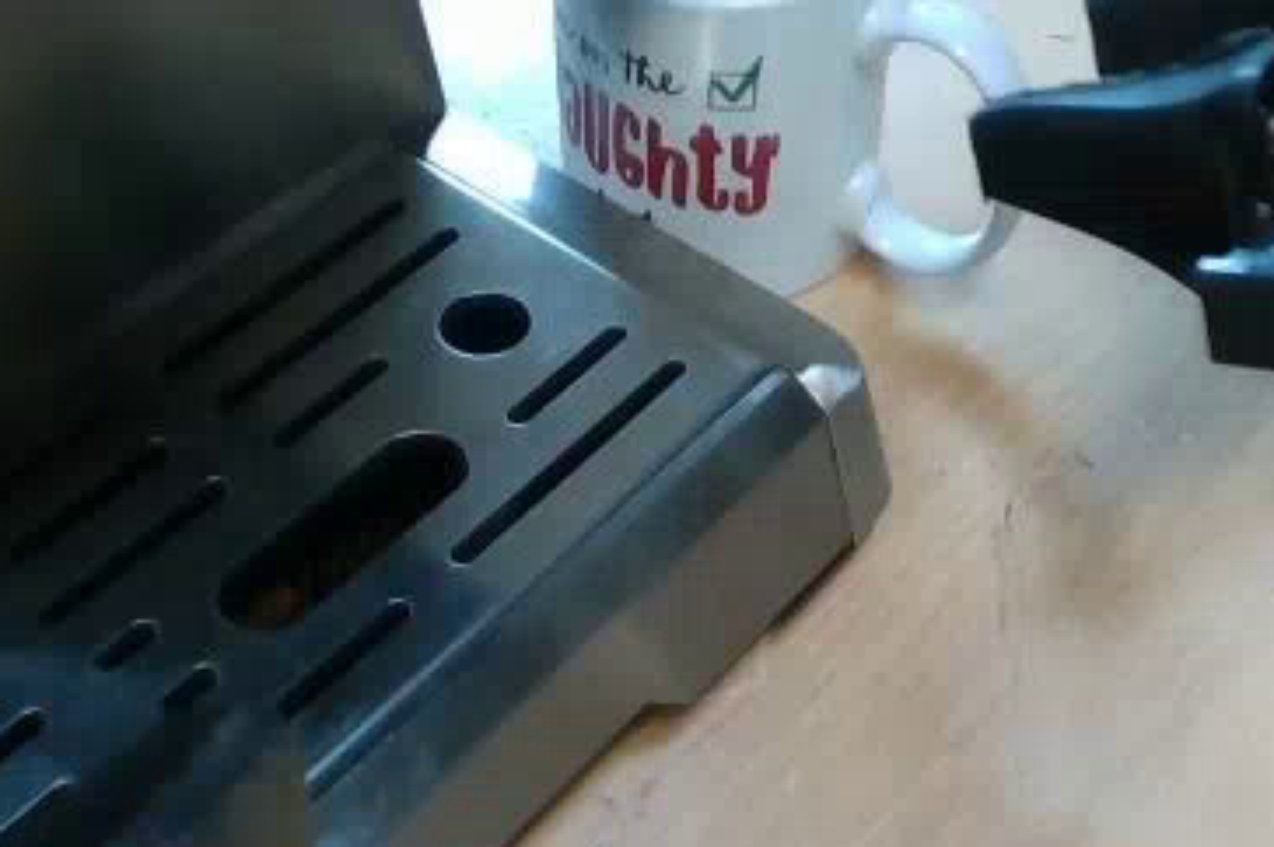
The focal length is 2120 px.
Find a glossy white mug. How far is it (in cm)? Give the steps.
Location: (722, 33)
Edges: (554, 59), (974, 41)
Apparent size = sqrt((974 - 554)^2 + (59 - 41)^2) = 420 px
True size: about 9.9 cm
Depth = focal length * true size / apparent size = 2120 * 9.9 / 420 = 50.0 cm
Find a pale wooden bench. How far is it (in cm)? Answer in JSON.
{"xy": [1184, 694], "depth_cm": 45.1}
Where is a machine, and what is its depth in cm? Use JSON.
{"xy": [33, 64], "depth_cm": 37.9}
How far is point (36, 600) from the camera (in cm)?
37.9
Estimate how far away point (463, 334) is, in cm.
44.3
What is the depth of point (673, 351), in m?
0.432
